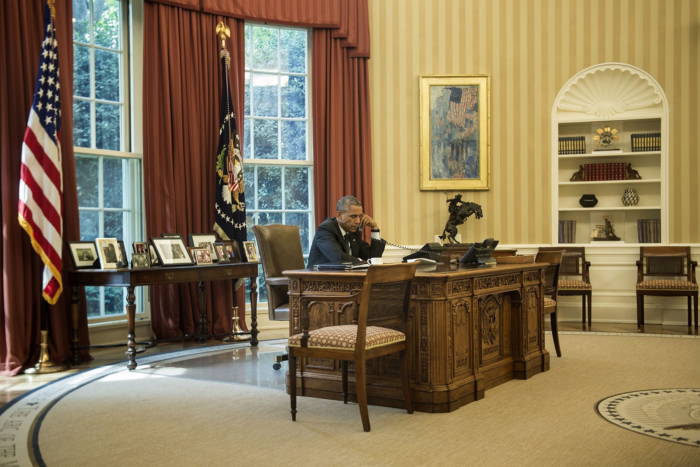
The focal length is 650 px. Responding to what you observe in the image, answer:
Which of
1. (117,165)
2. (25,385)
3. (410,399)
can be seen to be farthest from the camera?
(117,165)

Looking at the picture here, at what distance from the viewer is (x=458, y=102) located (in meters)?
7.77

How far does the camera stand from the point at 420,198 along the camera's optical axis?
7.80 m

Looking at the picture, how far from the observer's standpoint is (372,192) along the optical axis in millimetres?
7746

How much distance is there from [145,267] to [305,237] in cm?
253

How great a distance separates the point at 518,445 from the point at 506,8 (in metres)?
6.07

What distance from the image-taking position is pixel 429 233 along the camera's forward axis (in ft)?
25.5

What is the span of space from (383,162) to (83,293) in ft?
12.3

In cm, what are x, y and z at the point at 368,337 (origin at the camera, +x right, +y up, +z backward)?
(10, -55, -343)

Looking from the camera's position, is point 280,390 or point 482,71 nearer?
point 280,390

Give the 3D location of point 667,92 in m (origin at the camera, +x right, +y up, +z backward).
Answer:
(3.64, 1.62, -7.45)

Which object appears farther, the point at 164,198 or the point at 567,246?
the point at 567,246

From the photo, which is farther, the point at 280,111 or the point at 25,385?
the point at 280,111

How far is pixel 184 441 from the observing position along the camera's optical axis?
10.5 feet

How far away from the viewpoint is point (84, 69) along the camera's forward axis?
238 inches

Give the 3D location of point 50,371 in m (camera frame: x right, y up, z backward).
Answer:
(-2.28, -1.05, -4.95)

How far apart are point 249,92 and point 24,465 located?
5.15m

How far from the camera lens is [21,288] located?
506 cm

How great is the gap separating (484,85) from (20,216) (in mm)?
5243

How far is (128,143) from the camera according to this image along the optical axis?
21.0ft

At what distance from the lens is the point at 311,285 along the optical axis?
403 centimetres

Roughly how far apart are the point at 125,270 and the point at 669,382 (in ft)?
13.2

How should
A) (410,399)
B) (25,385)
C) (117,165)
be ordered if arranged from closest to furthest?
(410,399)
(25,385)
(117,165)
